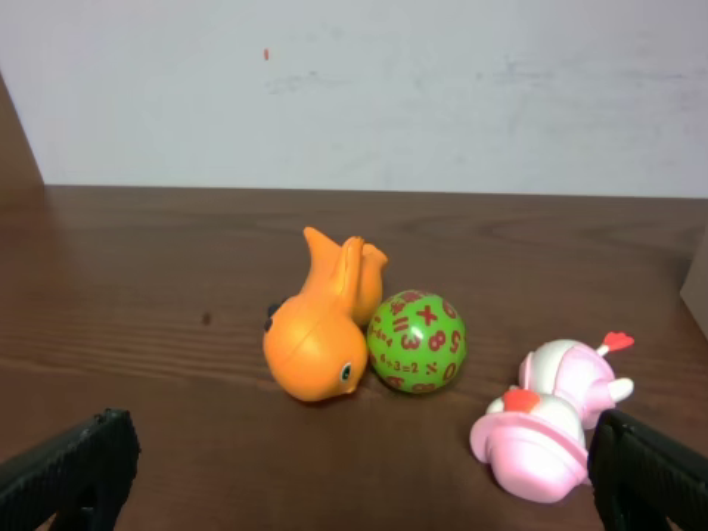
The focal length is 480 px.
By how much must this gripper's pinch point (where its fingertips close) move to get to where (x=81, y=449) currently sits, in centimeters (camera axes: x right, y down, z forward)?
(-4.6, -0.3, -1.5)

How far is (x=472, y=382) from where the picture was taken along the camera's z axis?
335 millimetres

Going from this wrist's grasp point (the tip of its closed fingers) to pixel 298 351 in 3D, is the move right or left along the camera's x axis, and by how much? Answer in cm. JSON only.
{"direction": "left", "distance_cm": 3.3}

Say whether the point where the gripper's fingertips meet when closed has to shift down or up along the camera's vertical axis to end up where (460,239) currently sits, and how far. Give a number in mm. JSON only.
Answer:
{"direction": "up", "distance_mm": 62}

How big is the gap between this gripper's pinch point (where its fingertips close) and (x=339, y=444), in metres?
0.214

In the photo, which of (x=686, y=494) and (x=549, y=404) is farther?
(x=549, y=404)

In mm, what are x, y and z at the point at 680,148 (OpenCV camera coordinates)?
(379, -136, 550)

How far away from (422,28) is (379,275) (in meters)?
0.313

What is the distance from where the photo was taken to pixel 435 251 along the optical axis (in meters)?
0.495

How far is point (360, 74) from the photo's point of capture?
1.854ft

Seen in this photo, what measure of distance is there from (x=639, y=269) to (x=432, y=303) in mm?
267

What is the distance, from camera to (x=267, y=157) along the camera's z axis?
640 mm

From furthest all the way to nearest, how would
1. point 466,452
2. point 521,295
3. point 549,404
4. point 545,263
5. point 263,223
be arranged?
point 263,223 > point 545,263 > point 521,295 > point 466,452 > point 549,404

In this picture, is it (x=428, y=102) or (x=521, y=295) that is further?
(x=428, y=102)

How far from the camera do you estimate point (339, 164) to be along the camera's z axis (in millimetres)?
628

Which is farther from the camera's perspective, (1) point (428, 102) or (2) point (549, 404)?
(1) point (428, 102)

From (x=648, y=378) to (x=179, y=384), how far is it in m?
0.332

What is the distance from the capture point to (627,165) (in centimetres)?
56.9

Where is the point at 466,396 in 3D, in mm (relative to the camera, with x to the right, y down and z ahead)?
(77, 89, 325)

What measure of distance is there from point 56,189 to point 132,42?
0.832 ft

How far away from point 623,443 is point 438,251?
0.419 metres

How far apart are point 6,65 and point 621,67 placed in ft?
2.509

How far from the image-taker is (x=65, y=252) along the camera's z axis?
523 mm

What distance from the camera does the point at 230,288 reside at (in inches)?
17.69

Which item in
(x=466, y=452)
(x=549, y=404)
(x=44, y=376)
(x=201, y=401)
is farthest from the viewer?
(x=44, y=376)

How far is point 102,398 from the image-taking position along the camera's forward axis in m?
0.333

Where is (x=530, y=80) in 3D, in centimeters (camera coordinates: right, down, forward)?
(19.9, -20.9, 53.8)
